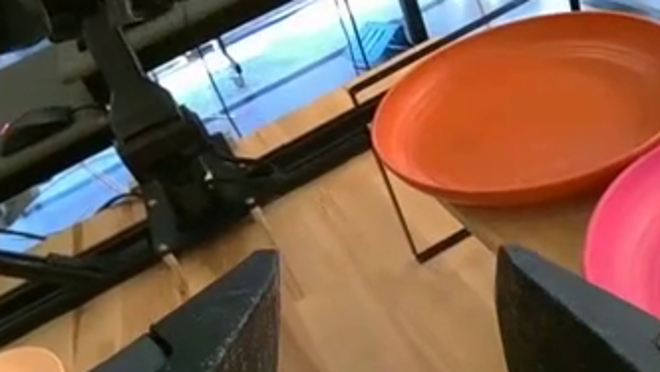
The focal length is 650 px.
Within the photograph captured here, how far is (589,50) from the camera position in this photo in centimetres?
43.6

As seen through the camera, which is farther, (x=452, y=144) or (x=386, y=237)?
(x=386, y=237)

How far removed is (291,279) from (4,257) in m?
0.31

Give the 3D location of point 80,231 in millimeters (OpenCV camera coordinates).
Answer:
(-327, 60, 846)

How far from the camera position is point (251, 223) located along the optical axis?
2.392 feet

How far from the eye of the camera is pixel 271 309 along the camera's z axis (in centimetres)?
9.3

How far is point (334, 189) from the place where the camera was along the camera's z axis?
72.6 cm

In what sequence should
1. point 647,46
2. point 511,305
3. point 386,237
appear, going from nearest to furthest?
point 511,305 < point 647,46 < point 386,237

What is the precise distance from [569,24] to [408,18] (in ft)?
8.41

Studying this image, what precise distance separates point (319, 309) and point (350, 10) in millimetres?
2993

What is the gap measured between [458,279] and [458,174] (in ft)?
0.58

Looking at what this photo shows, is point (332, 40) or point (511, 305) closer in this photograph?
point (511, 305)

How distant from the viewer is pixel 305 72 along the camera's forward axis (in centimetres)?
305.1

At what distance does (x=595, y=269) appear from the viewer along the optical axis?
10.97 inches

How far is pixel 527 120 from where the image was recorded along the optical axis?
0.42 meters

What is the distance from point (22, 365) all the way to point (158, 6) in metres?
0.45

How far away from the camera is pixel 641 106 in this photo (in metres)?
0.38

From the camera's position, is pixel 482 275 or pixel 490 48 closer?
pixel 490 48

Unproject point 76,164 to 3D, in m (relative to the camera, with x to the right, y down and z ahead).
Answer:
(-0.396, -0.035, 1.006)

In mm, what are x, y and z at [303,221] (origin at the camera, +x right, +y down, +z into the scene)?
(-29, 38, 698)

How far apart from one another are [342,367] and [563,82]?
274mm

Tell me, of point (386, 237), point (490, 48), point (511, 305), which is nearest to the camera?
point (511, 305)

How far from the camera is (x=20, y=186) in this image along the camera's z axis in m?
0.99
